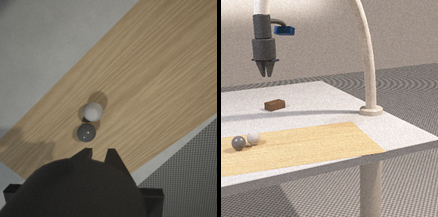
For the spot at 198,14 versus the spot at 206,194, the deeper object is the spot at 206,194.
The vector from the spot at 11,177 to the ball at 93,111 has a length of 0.318 m.
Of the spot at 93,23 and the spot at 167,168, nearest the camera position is the spot at 93,23.
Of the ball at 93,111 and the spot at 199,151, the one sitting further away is the spot at 199,151.
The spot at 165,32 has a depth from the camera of 0.280 m.
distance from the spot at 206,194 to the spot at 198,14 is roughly 1.657 m
